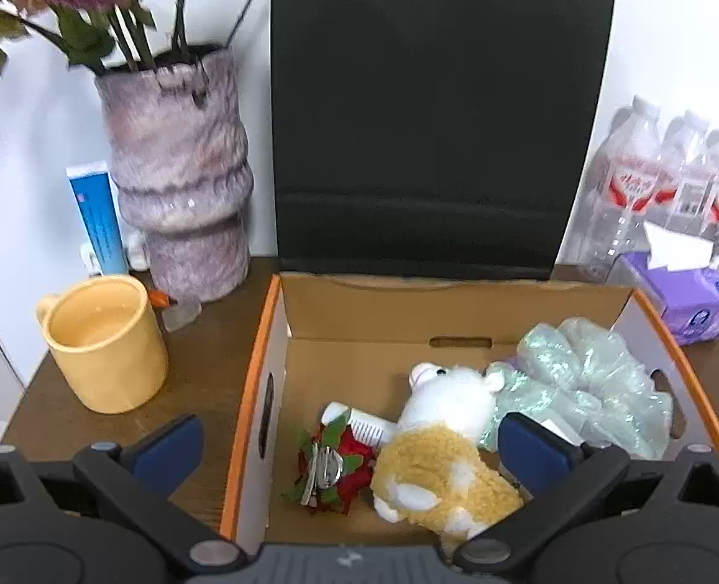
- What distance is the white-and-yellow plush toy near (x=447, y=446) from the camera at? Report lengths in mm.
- 252 millimeters
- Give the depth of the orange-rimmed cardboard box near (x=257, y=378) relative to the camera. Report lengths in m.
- 0.291 meters
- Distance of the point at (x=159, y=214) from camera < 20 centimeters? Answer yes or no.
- no
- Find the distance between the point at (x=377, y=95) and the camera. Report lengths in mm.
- 323 millimeters
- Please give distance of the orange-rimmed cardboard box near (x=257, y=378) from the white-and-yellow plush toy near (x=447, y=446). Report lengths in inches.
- 5.0 inches
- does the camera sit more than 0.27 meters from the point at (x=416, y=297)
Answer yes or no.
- yes
